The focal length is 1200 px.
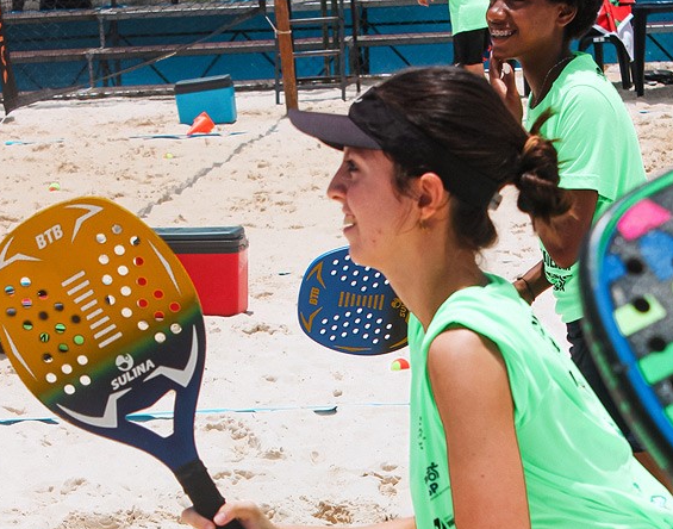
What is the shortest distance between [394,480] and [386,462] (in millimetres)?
137

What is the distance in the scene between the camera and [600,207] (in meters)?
2.47

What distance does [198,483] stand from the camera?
1.63 metres

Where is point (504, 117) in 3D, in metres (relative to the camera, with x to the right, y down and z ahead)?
(0.22, -0.20, 1.60)

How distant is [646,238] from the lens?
59 cm

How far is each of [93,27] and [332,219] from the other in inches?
356

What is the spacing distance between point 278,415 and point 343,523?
843 millimetres

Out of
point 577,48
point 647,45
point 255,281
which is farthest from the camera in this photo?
point 647,45

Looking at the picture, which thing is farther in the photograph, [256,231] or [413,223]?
[256,231]

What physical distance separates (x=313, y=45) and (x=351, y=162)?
13559mm

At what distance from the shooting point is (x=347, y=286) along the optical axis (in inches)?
87.0

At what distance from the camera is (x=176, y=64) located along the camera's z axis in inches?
619

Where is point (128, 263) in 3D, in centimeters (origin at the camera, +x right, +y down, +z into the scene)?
(-29, 0, 168)

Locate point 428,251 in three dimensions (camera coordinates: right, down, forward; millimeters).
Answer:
(121, -17, 1587)

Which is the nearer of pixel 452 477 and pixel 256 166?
pixel 452 477

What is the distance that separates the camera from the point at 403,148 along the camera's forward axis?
154cm

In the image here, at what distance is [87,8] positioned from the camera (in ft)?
46.0

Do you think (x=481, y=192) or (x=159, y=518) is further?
(x=159, y=518)

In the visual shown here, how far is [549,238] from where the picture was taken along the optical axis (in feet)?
7.27

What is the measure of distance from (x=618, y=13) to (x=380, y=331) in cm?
1007

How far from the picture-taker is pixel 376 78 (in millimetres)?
13755

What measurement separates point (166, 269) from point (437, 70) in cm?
47

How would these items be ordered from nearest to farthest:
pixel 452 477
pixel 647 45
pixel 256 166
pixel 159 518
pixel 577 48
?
1. pixel 452 477
2. pixel 159 518
3. pixel 256 166
4. pixel 577 48
5. pixel 647 45
